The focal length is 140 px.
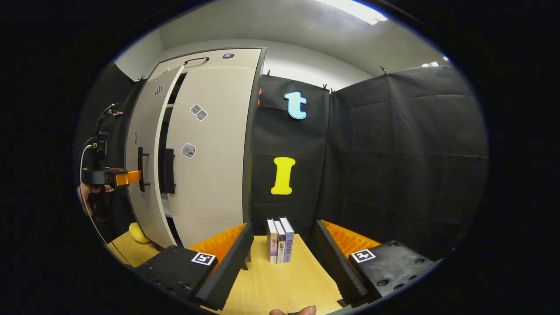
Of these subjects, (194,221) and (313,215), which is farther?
(313,215)

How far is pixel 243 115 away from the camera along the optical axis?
388 millimetres

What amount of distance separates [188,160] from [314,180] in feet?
3.290

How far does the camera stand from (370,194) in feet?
2.411

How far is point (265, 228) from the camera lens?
3.324 feet

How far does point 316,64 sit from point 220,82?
1.828m

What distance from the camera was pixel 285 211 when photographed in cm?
107.6

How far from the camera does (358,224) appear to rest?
0.760 meters

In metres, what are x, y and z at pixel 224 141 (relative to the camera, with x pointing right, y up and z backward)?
(-0.162, 0.061, -0.375)

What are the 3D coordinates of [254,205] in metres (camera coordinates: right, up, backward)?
(-0.196, -0.377, -0.981)

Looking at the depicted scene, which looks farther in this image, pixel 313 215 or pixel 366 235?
pixel 313 215

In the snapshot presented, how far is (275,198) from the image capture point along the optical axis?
1.038 metres

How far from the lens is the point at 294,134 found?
1076mm

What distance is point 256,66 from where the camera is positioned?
15.31 inches

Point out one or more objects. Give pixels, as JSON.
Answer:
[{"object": "table", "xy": [280, 284]}]

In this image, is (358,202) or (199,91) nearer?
(199,91)

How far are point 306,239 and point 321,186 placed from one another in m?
0.648

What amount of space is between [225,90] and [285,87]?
0.858 m
